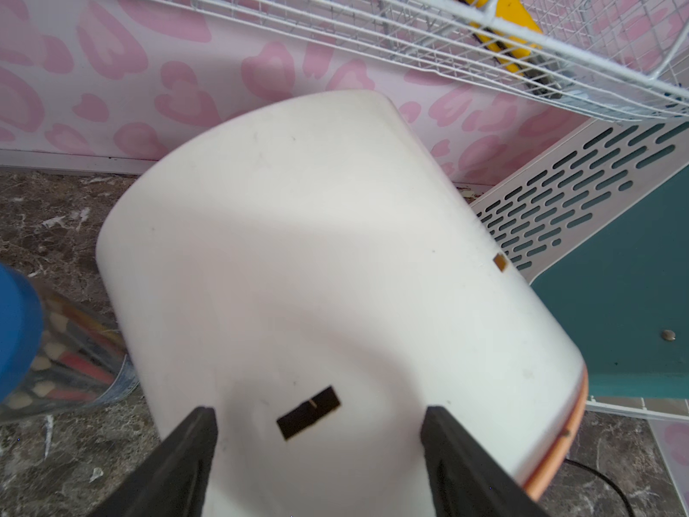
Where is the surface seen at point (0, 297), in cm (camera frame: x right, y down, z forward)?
(-13.5, 1.4, 10.1)

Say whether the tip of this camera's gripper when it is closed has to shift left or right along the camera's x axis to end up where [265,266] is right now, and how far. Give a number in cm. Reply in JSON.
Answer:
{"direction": "left", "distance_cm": 2.3}

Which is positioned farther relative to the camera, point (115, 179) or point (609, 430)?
point (609, 430)

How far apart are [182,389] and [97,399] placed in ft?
0.539

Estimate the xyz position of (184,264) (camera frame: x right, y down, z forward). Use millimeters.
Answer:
(-67, 2, 114)

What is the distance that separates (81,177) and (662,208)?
56.1 cm

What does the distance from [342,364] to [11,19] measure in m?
0.331

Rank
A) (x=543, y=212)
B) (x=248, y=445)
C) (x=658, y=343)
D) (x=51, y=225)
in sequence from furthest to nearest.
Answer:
1. (x=543, y=212)
2. (x=51, y=225)
3. (x=658, y=343)
4. (x=248, y=445)

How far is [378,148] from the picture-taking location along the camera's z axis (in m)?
0.139

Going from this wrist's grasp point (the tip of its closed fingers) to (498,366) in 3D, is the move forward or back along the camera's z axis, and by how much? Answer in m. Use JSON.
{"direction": "forward", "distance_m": 0.022}

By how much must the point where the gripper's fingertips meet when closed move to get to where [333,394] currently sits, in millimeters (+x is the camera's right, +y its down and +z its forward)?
(5, -7, 4)

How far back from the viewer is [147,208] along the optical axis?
0.391 feet

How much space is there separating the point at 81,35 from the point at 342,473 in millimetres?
334

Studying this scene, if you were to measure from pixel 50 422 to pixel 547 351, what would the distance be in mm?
375

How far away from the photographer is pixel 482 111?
0.386m

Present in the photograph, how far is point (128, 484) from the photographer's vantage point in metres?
0.060

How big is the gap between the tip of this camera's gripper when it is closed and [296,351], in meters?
0.022

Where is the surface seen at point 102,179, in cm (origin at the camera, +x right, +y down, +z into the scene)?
(-28.0, -8.5, 31.0)

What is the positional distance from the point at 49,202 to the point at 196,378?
1.090 feet

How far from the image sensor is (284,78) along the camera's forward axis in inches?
11.10

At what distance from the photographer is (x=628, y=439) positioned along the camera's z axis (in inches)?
18.47

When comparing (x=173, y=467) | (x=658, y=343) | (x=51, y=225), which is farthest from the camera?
(x=51, y=225)

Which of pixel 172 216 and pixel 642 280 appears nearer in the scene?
pixel 172 216

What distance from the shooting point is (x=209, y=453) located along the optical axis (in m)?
0.088

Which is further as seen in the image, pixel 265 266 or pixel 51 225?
pixel 51 225

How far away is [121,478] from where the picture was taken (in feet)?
0.790

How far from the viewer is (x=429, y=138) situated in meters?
0.410
